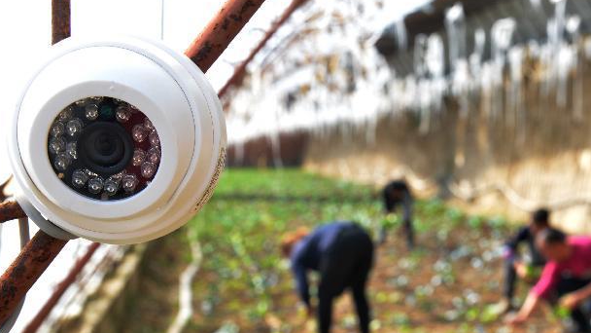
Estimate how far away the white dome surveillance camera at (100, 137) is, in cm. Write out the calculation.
Endpoints: (8, 139), (226, 139)
True size ≈ 23.4 cm
Size in pixels = 226 - 8 = 218 px
Focal length ≈ 680 px
Depth = focal length * true size / size in pixels = 680 * 23.4 / 218 = 73.0 cm
